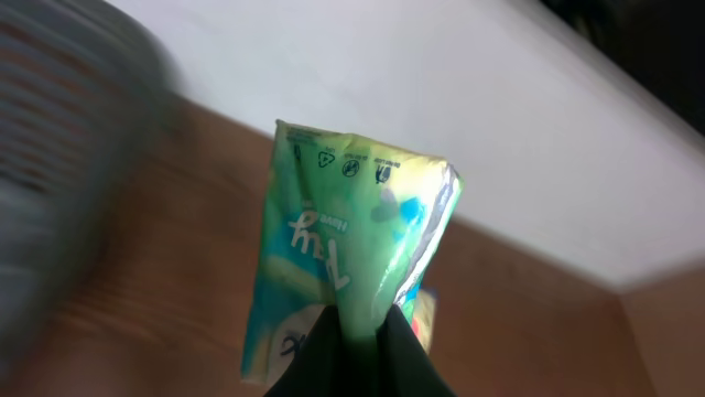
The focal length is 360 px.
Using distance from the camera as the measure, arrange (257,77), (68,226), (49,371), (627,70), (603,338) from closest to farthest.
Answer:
(49,371)
(68,226)
(257,77)
(627,70)
(603,338)

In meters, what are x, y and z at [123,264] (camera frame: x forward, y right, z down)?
(0.415, -0.271, 0.076)

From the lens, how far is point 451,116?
0.565 m

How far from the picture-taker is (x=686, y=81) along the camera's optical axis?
586mm

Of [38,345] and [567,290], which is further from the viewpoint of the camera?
[567,290]

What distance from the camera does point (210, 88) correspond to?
55.3cm

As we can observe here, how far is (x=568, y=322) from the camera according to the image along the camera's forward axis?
2.656ft

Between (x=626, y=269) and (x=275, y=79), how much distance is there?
3.157 ft

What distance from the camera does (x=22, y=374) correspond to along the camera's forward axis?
32.9 centimetres

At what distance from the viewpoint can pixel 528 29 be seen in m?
0.456

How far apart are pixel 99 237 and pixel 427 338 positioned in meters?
0.453

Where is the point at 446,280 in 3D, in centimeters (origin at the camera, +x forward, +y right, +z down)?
(67.4, 17.2, 15.4)

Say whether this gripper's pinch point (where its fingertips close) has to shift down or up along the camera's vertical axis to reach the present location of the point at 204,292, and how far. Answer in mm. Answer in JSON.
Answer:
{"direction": "down", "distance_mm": 83}

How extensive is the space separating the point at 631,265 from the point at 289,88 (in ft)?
3.049

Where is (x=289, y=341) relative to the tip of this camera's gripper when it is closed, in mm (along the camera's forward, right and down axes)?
(8, -18, 7)

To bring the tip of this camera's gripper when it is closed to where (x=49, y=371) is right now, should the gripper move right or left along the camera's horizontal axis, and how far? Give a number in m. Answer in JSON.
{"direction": "left", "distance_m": 0.292}

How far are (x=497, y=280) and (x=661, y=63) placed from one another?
471mm

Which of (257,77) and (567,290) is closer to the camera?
(257,77)

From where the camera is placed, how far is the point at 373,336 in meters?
0.078

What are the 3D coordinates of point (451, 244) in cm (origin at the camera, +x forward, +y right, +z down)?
(73.1, 19.5, 9.2)

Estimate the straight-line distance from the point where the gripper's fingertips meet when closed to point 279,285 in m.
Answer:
0.026

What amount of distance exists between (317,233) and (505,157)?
1.972 ft

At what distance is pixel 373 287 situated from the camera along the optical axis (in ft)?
0.282

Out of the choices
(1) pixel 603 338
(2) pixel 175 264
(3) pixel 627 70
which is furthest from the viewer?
(1) pixel 603 338

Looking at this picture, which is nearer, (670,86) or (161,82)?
(161,82)

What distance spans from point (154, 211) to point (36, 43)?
0.879 feet

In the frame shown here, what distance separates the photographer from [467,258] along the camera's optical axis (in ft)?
2.416
